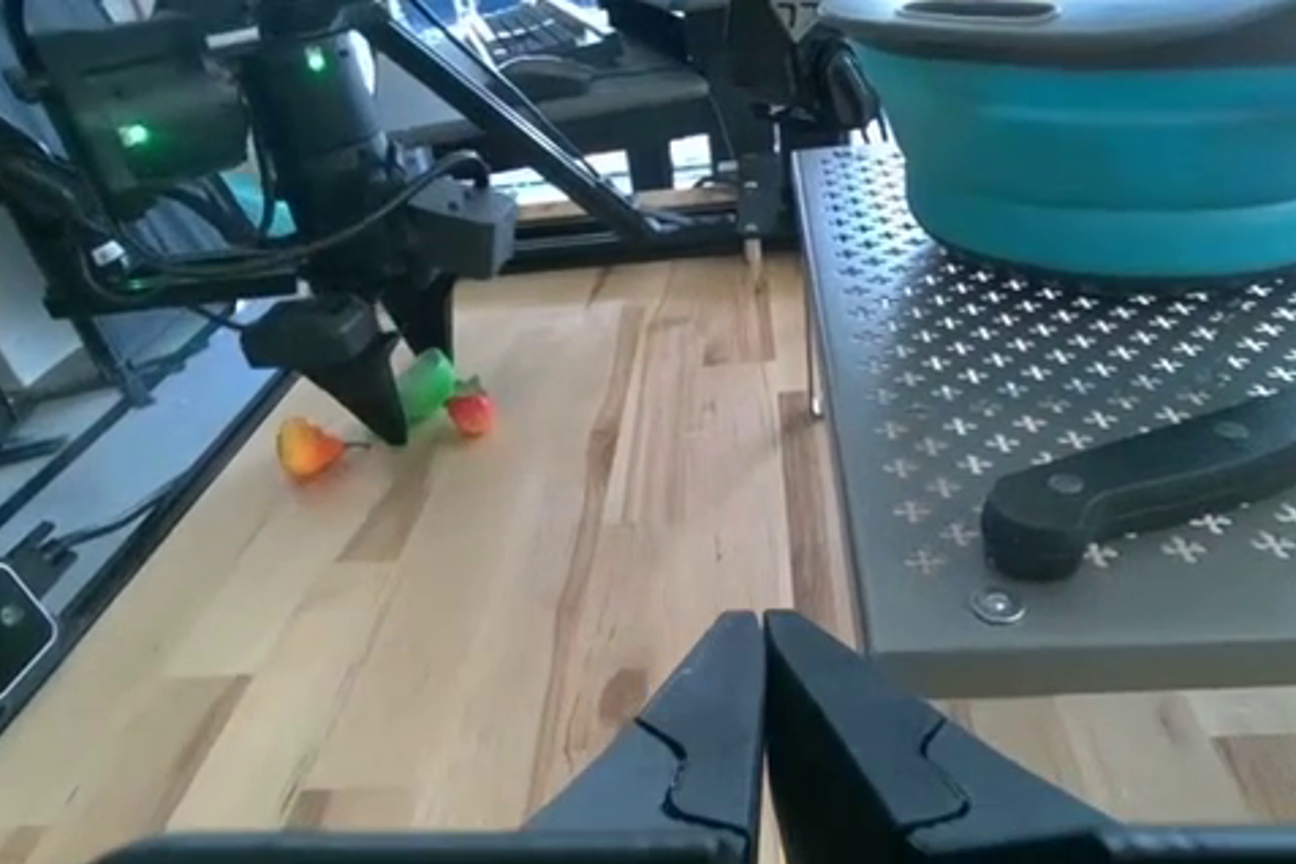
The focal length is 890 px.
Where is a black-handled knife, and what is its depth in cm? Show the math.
Position in the image: (1210, 463)
Edge pixels: (1251, 401), (1281, 491)
Apparent size = √((1281 − 1251)² + (491 − 401)²) = 95 px
Physical size ≈ 1.9 cm
Depth = focal length × physical size ÷ apparent size = 890 × 1.9 ÷ 95 = 17.8 cm
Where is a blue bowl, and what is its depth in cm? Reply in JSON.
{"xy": [1218, 172], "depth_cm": 20.5}
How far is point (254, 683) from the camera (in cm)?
35.0
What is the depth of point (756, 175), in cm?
74.2
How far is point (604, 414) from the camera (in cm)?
49.8
